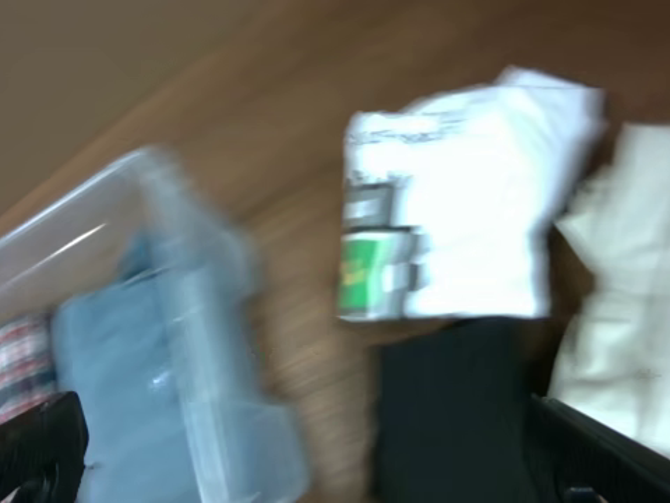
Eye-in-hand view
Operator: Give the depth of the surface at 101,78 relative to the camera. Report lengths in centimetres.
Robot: Looks like 48.5 cm.
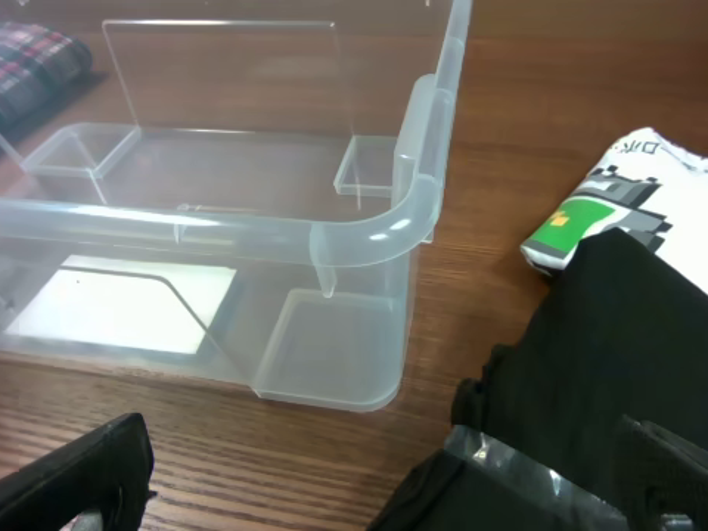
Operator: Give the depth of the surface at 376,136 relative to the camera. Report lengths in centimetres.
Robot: Looks like 40.9 cm.
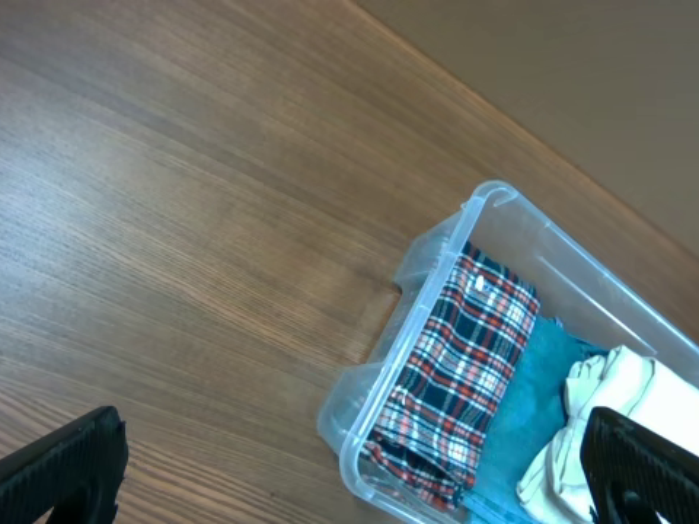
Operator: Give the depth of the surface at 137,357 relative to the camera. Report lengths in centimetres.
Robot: Looks like 40.6 cm.
